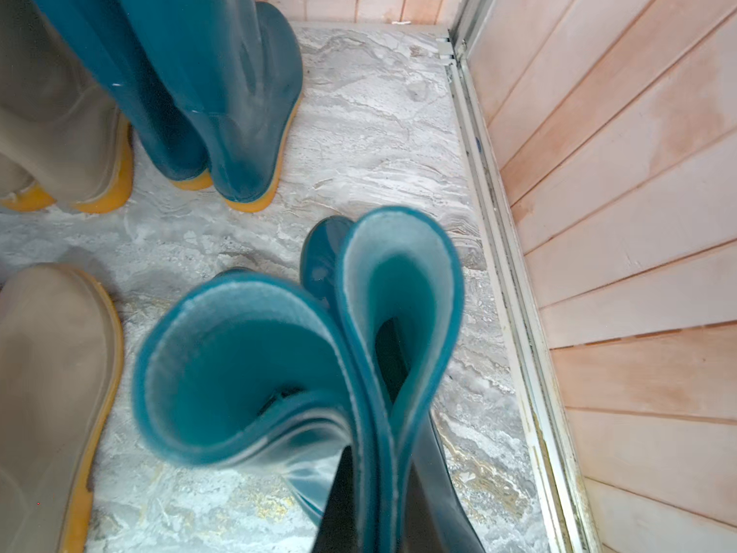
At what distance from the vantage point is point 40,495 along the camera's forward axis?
0.236 metres

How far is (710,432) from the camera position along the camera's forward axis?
24.3cm

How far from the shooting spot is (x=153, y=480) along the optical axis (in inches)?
11.03

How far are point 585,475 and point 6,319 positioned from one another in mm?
571

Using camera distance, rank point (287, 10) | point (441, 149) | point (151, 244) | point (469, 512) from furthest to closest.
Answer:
point (287, 10) > point (441, 149) > point (151, 244) > point (469, 512)

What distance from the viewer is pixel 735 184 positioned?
0.702ft

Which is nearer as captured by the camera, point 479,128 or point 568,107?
point 568,107

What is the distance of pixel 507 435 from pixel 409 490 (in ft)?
1.005

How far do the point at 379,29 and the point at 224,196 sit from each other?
1.062 ft

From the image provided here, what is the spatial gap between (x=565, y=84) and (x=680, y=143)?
135mm

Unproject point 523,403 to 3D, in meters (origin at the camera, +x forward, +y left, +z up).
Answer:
(0.350, -0.169, -0.128)

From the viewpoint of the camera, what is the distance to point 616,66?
283mm

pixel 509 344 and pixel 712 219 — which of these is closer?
pixel 712 219

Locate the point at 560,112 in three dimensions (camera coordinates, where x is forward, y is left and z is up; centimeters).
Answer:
(34.6, -20.7, 16.4)

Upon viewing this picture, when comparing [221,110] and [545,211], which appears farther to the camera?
[545,211]

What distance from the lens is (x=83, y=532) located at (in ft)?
0.854

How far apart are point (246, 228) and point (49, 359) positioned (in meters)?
0.186

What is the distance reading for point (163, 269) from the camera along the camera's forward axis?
33.0cm

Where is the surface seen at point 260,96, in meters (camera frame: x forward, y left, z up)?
(0.290, 0.095, 0.147)

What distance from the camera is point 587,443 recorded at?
1.177 feet

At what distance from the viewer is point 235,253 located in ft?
1.125

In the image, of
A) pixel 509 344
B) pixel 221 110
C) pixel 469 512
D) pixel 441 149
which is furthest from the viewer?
pixel 441 149

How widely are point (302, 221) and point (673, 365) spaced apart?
365 millimetres
